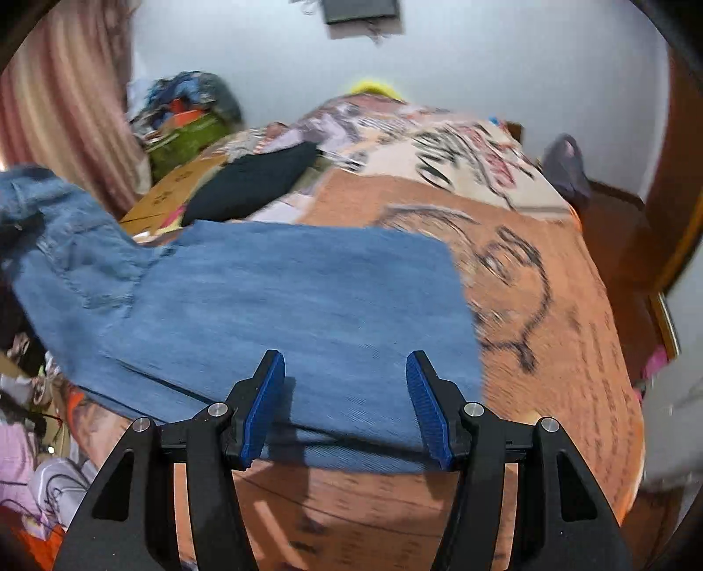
**So how far away from us is the surface at (352, 283) in this picture?
(1) 0.178 metres
(2) 0.087 metres**
1

**So how far away from us is the surface at (344, 235) in this picture?
(1) 0.349 metres
(2) 0.203 metres**
2

**So how far away from us is the surface at (370, 82) in this picture?
(1) 1.213 metres
(2) 0.472 metres
(3) 0.757 metres**
1

**So how far away from us is the surface at (415, 318) in this picture?
(1) 0.163 metres
(2) 0.093 metres**
1

